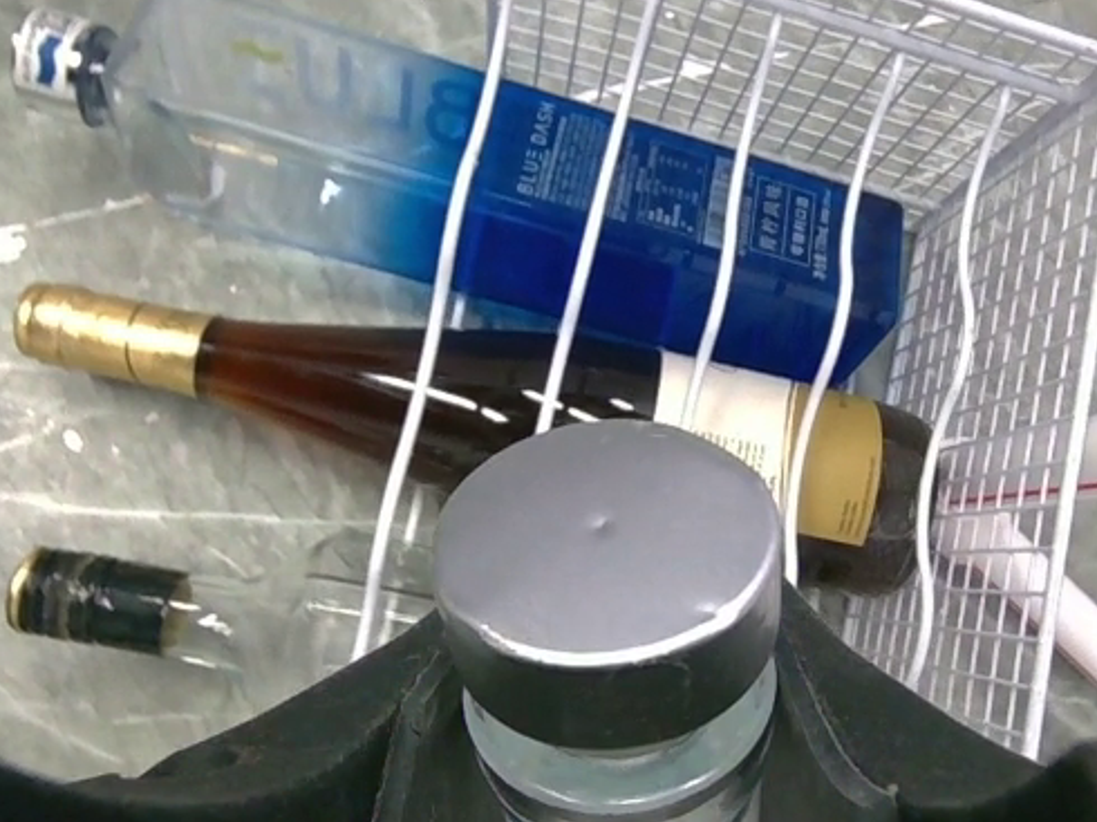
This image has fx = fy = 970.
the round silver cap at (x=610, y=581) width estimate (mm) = 33
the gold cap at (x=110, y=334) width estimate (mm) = 28
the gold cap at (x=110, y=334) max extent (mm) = 63
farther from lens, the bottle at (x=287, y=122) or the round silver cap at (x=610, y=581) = bottle
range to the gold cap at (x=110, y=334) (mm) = 330
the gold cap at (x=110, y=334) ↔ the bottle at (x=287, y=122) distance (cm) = 10
